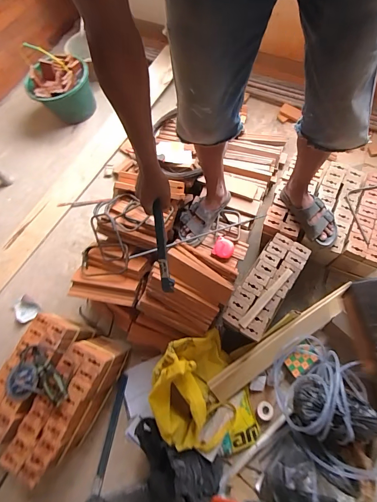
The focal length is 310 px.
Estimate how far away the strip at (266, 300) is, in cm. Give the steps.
Edges: (289, 269), (240, 328)
Real size ≈ 24.7 cm
Size in pixels = √((289 − 240)² + (328 − 269)²) = 77 px
Depth = focal length × real size ÷ size in pixels = 310 × 24.7 ÷ 77 = 99.4 cm
